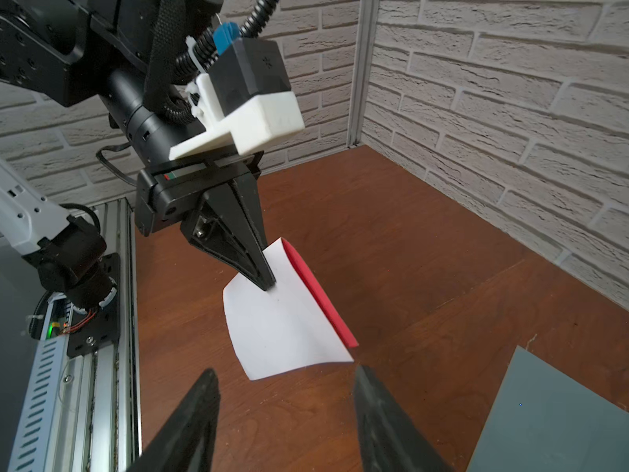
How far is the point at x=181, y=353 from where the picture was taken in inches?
Somewhere near 15.0 inches.
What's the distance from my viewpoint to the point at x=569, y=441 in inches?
I'd say 13.4 inches.
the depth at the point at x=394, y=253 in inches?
Close to 21.2 inches.
